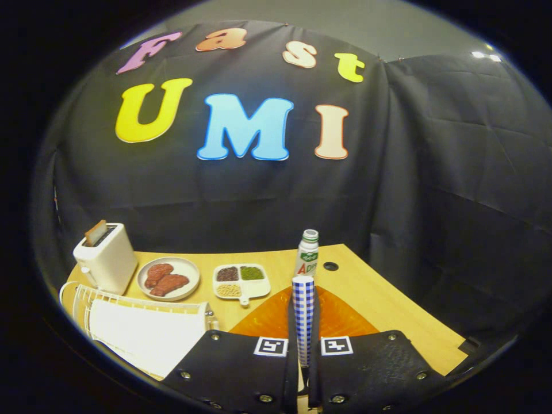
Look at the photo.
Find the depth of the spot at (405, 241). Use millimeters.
The range from the camera to the spot at (405, 241) is 710 mm.
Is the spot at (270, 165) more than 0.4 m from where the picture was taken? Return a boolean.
true
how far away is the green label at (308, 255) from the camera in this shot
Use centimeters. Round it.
The green label at (308, 255) has a depth from the camera of 42 cm.
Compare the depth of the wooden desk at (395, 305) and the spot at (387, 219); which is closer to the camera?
Of the spot at (387, 219) and the wooden desk at (395, 305), the one nearer the lens is the wooden desk at (395, 305).
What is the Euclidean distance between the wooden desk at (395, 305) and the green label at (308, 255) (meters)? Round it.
The 3D distance between the wooden desk at (395, 305) and the green label at (308, 255) comes to 0.29 m.
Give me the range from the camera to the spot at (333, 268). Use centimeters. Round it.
In this image, the depth of the spot at (333, 268) is roughly 56 cm.
